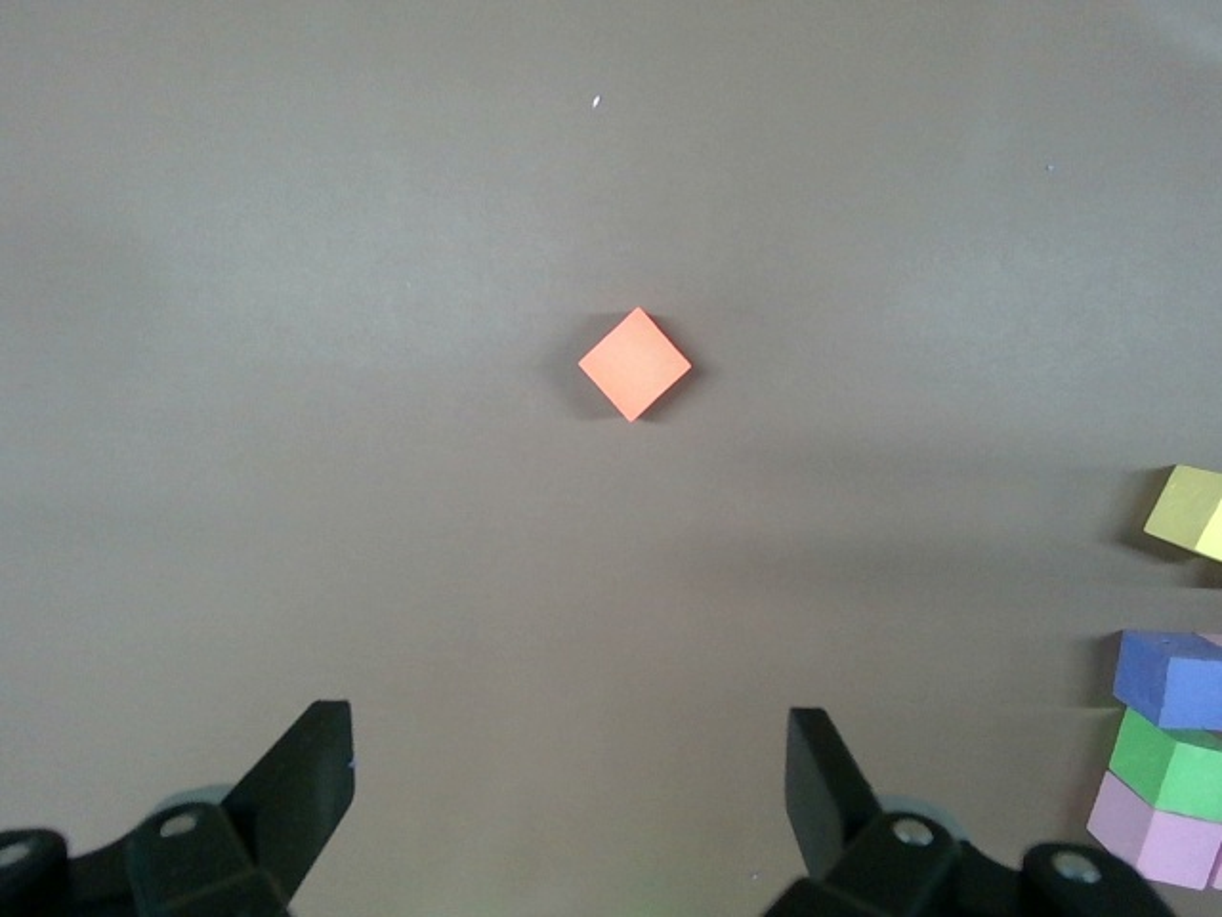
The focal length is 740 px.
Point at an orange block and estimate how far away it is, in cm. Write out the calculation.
Pixel: (634, 363)
Endpoints: (604, 391), (665, 336)
Size in pixels = √((665 − 604)² + (391 − 336)²) = 82 px
Actual size ≈ 6.1 cm
Distance = focal length × actual size ÷ size in pixels = 740 × 6.1 ÷ 82 = 55.0 cm
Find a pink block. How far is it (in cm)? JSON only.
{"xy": [1169, 849], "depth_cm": 60.5}
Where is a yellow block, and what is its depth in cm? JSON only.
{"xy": [1186, 516], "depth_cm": 58.1}
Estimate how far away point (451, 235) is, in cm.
59.6
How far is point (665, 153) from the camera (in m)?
0.583
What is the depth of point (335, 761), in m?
0.144
